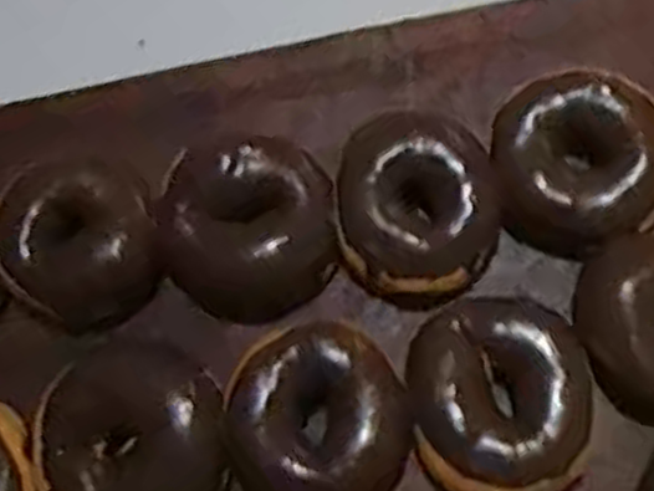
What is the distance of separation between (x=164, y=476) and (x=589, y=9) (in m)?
0.35

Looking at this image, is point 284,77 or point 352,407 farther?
point 284,77

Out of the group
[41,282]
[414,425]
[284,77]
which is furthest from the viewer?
[284,77]

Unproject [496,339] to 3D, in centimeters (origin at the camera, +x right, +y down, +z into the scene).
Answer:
(8.6, 4.8, 48.6)

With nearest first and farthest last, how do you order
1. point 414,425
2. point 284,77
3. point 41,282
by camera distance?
point 414,425 → point 41,282 → point 284,77

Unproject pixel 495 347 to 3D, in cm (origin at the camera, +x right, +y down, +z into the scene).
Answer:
(8.5, 5.1, 48.5)

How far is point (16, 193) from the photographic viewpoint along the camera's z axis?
1.745 feet

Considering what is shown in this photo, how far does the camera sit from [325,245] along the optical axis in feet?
1.69

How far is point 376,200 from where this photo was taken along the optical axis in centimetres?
50.1

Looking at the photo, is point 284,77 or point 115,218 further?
point 284,77

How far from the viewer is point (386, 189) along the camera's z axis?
50.8 cm

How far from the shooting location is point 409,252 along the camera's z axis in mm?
496

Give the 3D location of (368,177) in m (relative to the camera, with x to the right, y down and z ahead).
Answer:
(0.022, -0.037, 0.509)

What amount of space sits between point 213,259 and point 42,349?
0.345 ft

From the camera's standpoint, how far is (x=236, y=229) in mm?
516

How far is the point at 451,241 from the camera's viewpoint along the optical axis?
1.635ft

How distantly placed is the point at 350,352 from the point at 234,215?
0.10 meters

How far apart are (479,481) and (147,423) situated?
0.554ft

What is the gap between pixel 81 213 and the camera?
51.6 cm

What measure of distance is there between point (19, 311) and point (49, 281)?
0.03m

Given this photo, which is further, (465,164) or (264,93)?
(264,93)

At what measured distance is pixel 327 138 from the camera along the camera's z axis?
1.859 ft

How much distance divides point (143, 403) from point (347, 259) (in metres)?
0.13
